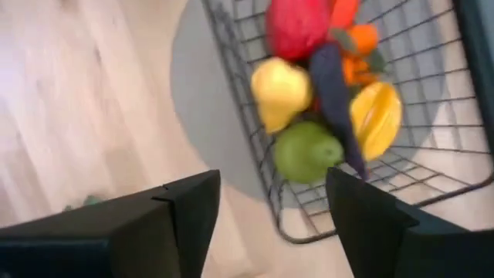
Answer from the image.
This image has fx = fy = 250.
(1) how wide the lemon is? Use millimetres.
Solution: approximately 66 mm
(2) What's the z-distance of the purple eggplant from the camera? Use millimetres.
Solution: approximately 264 mm
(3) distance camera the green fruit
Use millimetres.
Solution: approximately 275 mm
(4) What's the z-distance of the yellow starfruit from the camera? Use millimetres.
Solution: approximately 285 mm
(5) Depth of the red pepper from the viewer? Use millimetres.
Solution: approximately 275 mm
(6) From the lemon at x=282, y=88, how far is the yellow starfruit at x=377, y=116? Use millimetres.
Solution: approximately 114 mm
